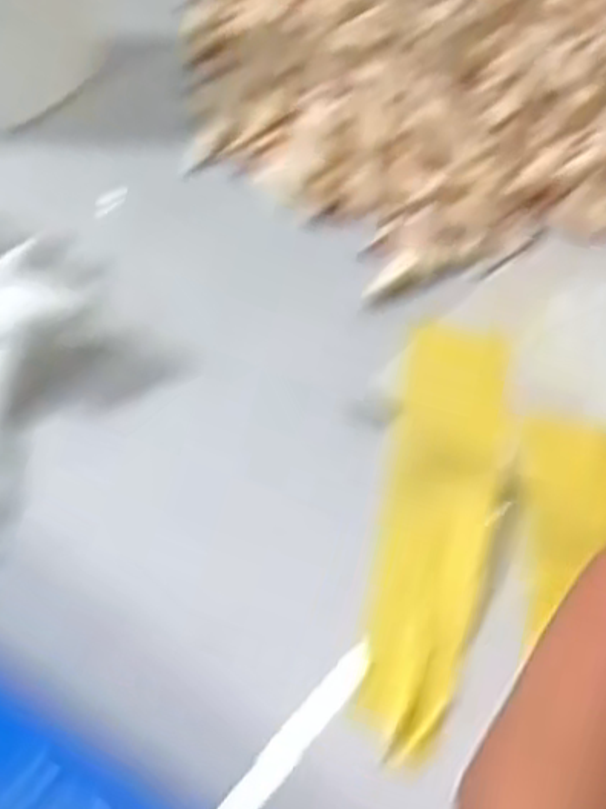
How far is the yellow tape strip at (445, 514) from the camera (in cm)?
18.4
